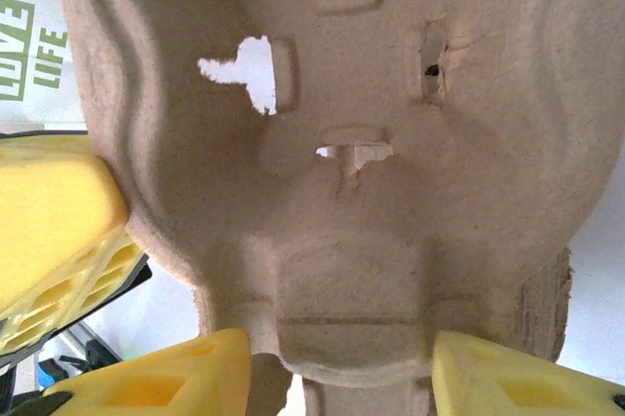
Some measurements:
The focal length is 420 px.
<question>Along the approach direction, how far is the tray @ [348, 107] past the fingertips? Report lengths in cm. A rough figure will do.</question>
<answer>3 cm or so.</answer>
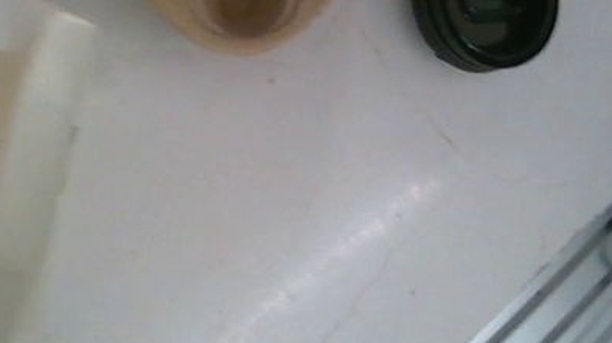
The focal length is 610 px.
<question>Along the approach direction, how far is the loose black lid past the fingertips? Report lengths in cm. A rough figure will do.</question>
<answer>30 cm or so.</answer>
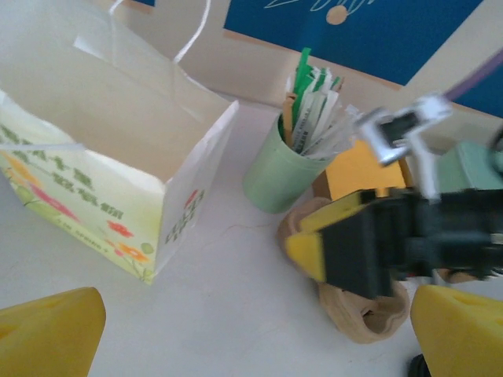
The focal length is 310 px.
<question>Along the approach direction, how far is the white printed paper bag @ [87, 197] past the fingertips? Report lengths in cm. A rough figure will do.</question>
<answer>18 cm or so.</answer>
